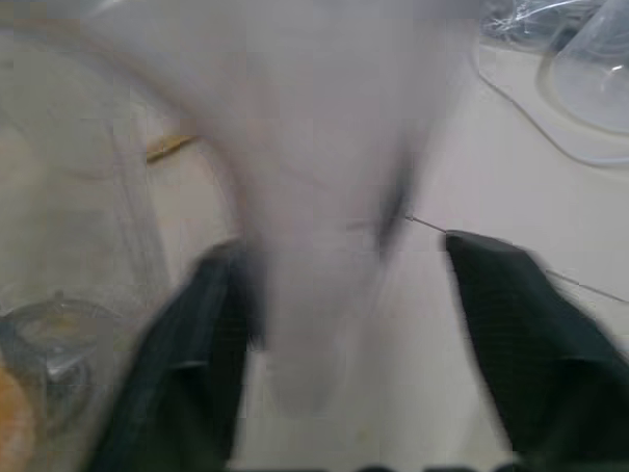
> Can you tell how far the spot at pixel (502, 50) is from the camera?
approximately 38.0 centimetres
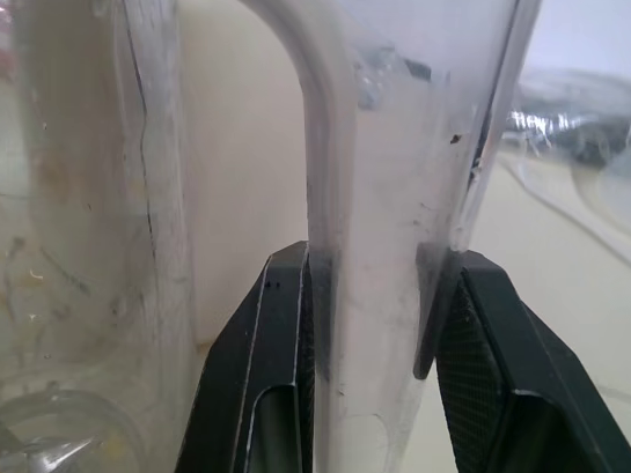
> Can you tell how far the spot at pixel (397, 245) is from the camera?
approximately 7.2 centimetres
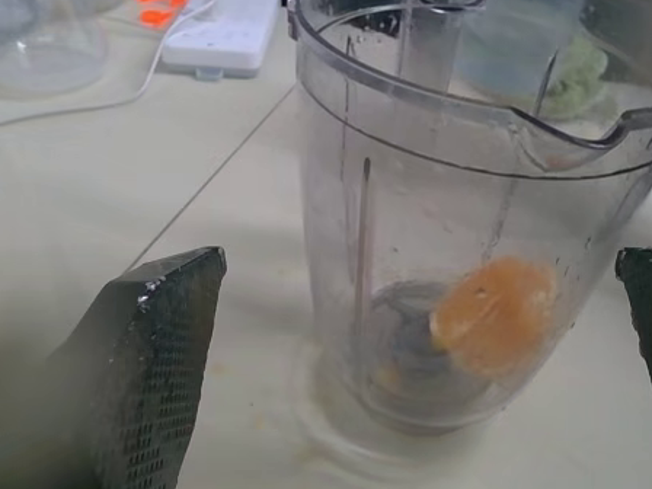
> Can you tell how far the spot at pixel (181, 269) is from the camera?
approximately 8.2 centimetres
